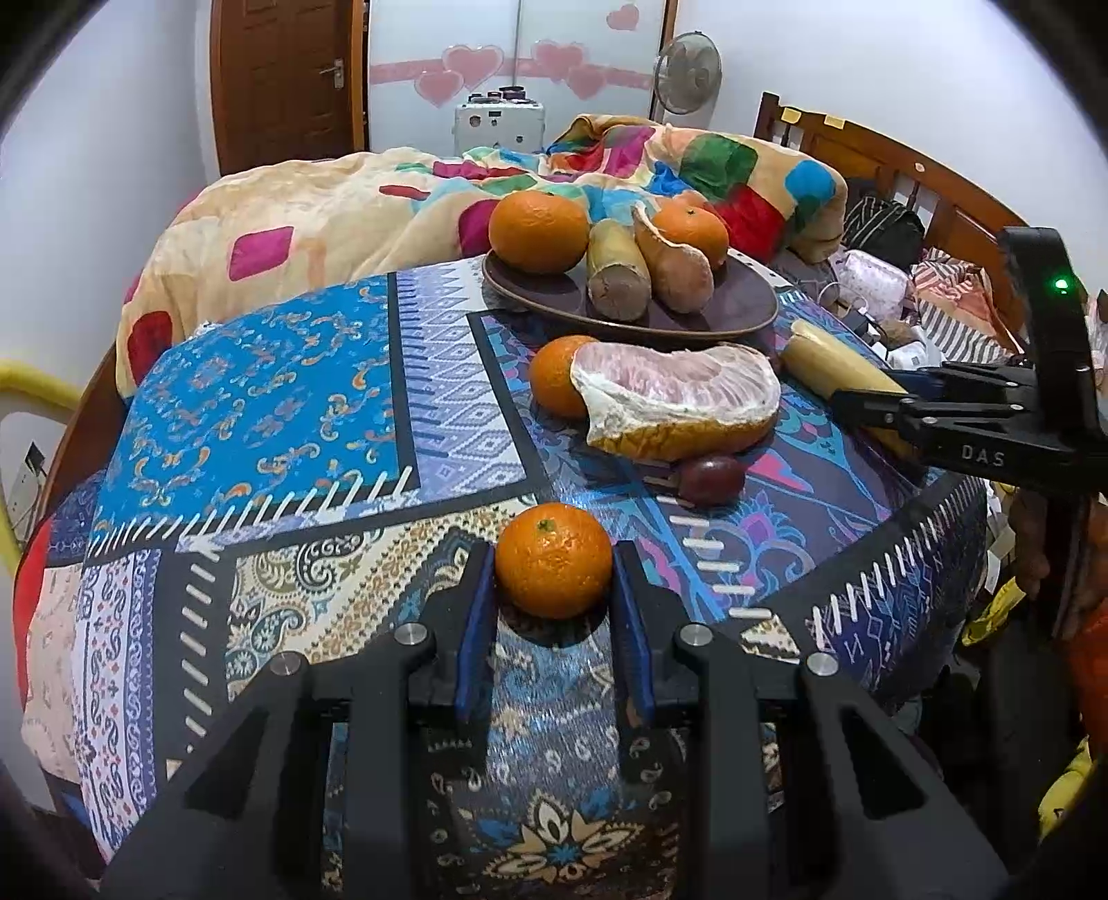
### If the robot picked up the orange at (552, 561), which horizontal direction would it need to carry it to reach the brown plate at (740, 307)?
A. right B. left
A.

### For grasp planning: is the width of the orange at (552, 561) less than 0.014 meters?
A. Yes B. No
B.

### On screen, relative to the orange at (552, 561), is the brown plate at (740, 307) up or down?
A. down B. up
B.

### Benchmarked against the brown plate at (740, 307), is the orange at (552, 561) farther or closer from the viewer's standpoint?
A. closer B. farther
A.

